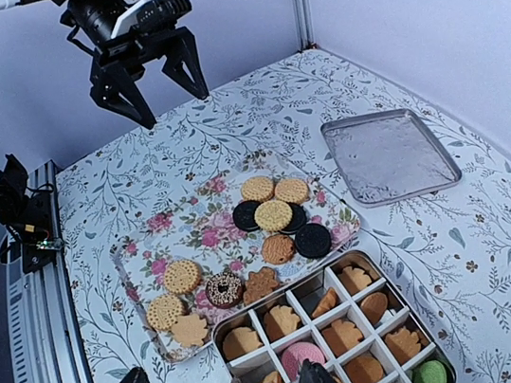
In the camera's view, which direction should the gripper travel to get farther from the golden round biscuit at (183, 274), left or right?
Right.

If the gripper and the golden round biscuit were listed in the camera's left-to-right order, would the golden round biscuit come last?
No.

